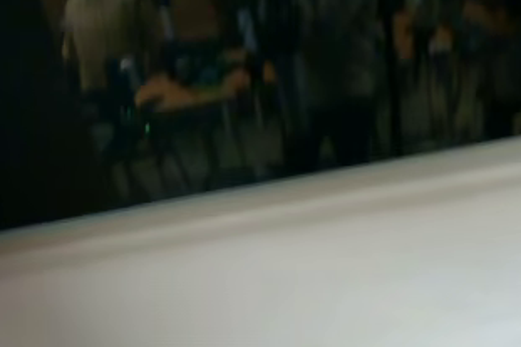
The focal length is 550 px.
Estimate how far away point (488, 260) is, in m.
0.582
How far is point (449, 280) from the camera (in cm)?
59.7
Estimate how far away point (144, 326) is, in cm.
64.6
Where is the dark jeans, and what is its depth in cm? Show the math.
Position in the image: (340, 121)
Edges: (286, 143), (372, 128)
Size in pixels = sqrt((372 - 286)^2 + (143 - 128)^2) = 87 px
True size: about 9.1 cm
Distance from the camera = focal length * true size / size in pixels = 550 * 9.1 / 87 = 57.5 cm
